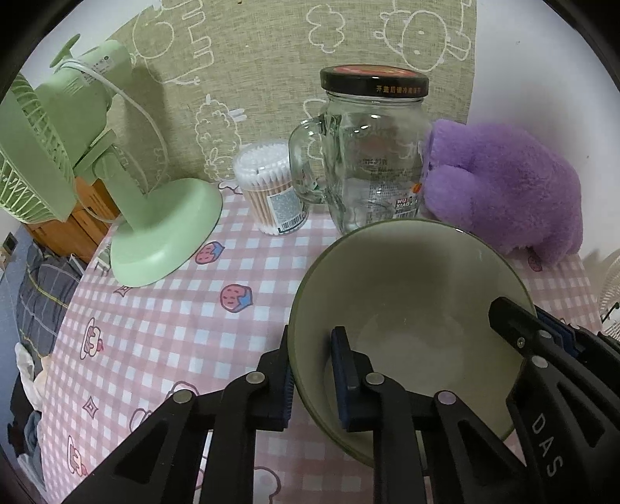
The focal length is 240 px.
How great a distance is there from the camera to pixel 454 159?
172 mm

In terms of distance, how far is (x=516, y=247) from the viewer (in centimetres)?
18.2

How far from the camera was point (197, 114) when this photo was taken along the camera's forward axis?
215 millimetres

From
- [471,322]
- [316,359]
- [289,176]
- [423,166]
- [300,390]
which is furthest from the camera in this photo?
[289,176]

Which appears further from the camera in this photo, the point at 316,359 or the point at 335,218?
the point at 335,218

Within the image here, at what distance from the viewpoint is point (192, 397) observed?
65 mm

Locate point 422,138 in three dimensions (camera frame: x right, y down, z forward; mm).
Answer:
(74, -89, 131)

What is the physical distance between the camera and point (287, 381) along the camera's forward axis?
80 mm

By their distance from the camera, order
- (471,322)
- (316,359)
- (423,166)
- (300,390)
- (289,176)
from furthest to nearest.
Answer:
(289,176) > (423,166) > (471,322) > (316,359) > (300,390)

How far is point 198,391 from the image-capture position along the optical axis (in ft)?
0.476

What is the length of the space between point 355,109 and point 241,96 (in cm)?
15.9

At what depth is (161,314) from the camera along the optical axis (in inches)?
7.28

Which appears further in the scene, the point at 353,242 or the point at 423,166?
the point at 423,166

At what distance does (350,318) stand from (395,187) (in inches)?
3.82

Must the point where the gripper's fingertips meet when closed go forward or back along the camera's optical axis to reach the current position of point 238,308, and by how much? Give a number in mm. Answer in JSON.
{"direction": "forward", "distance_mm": 52}

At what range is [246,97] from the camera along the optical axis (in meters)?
0.198

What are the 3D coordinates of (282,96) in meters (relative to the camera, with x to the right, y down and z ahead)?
(-0.031, -0.180, 0.197)

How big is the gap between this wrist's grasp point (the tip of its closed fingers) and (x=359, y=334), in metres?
0.034

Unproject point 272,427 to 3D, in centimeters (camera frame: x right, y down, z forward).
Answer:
(-1.3, 5.2, 6.5)

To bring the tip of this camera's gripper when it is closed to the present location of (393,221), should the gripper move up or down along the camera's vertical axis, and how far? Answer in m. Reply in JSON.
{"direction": "up", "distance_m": 0.062}

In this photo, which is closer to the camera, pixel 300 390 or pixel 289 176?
pixel 300 390

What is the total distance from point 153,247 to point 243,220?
0.342 feet

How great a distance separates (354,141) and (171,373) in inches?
8.56

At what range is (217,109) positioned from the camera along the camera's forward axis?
211 millimetres

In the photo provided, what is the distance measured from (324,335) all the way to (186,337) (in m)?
0.123

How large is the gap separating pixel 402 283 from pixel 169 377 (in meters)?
0.189

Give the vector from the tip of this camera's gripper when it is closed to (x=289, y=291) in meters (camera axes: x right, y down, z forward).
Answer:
(-0.018, -0.019, 0.055)
